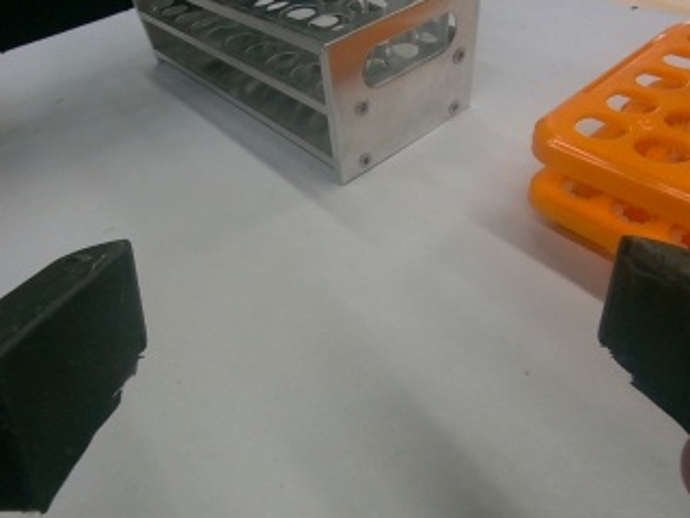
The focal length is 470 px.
- the surface at <3, 63> depth from viewpoint: 413 mm
- the surface at <570, 249> depth from viewpoint: 201 mm
- the surface at <572, 208> depth from viewpoint: 188 mm
- the surface at <481, 113> depth from viewpoint: 279 mm
- the surface at <566, 421> depth from viewpoint: 153 mm
- the surface at <270, 240> depth from viewpoint: 225 mm
